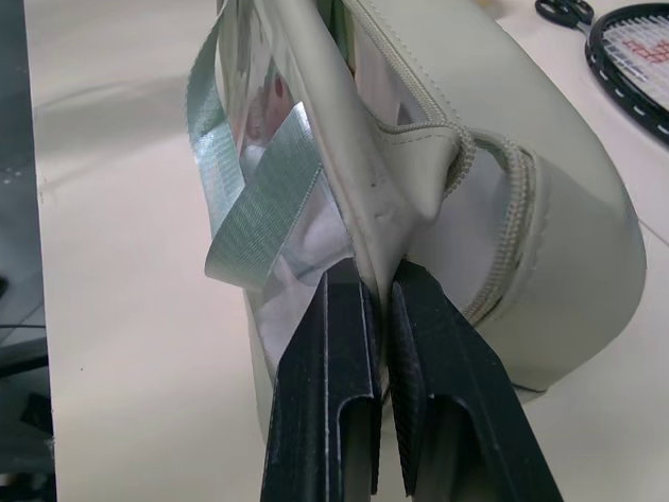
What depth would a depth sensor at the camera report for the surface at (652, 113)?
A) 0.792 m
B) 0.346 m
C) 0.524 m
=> B) 0.346 m
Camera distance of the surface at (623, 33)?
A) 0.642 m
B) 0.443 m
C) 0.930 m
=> B) 0.443 m
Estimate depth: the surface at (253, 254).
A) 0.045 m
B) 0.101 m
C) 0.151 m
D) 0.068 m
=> C) 0.151 m
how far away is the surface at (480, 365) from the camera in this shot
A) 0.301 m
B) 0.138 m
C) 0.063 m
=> C) 0.063 m
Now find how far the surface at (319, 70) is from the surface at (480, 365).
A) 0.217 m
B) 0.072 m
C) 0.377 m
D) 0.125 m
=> B) 0.072 m
